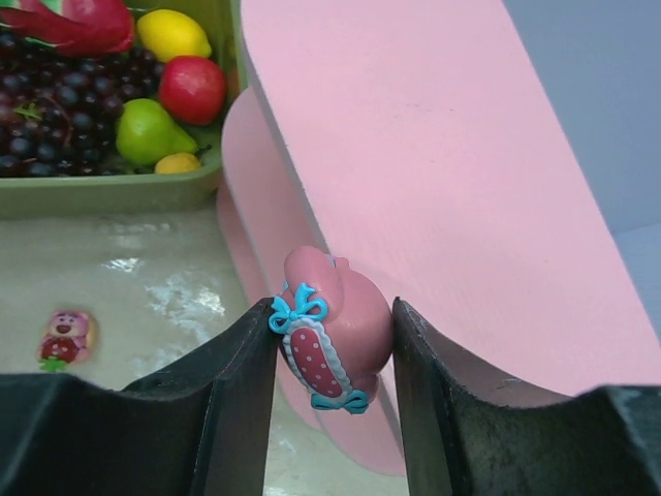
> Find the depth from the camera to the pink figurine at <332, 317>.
Roughly 12.6 centimetres
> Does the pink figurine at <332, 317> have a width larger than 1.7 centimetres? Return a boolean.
True
